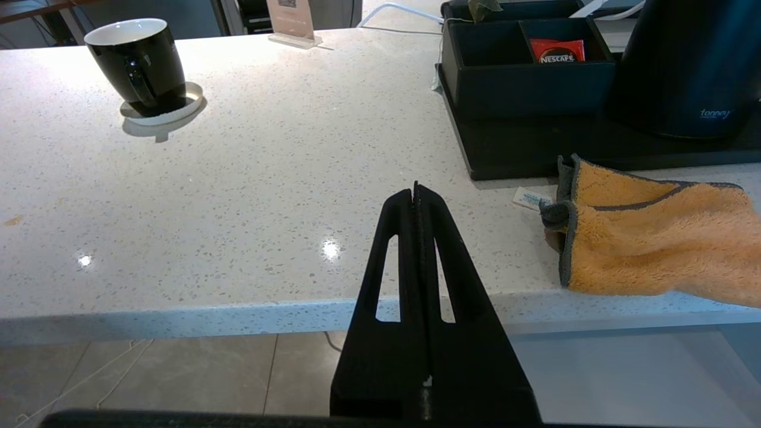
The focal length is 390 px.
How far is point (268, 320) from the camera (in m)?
0.27
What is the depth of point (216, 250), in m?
0.30
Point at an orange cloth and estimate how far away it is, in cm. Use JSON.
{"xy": [664, 235], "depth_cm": 26.0}
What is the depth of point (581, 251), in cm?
25.1
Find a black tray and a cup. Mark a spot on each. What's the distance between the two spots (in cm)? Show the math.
Black tray: at (511, 147), depth ≈ 36.8 cm
Cup: at (131, 45), depth ≈ 41.6 cm
Difference in the image plane ≈ 41.7 cm
Depth difference = 41.6 - 36.8 = 4.8 cm
Total distance = √(difference in the image plane² + depth difference²) = √(41.7² + 4.8²) = 42.0 cm
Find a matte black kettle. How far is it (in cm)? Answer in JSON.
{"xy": [685, 91], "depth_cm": 36.1}
